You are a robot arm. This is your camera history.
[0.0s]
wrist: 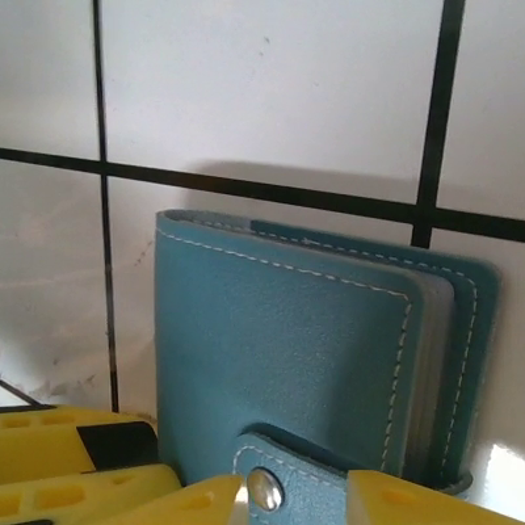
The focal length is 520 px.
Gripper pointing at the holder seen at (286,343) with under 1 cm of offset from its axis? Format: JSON {"result": false}
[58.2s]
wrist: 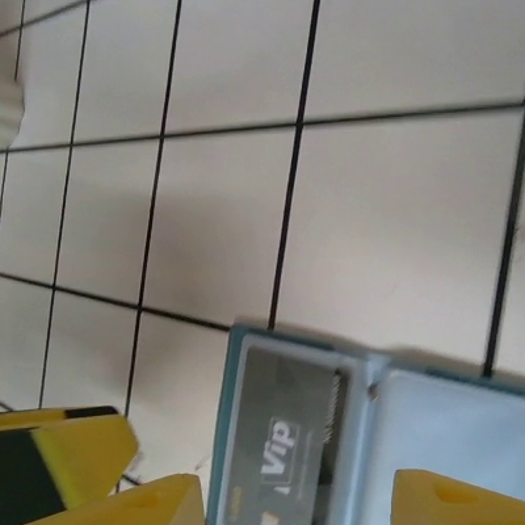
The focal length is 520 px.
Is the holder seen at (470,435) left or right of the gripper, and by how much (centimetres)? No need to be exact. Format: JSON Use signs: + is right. {"right_cm": 6}
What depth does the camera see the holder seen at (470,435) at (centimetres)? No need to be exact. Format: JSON {"result_cm": 17}
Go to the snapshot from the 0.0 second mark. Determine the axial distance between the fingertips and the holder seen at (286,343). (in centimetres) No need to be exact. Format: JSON {"result_cm": 2}
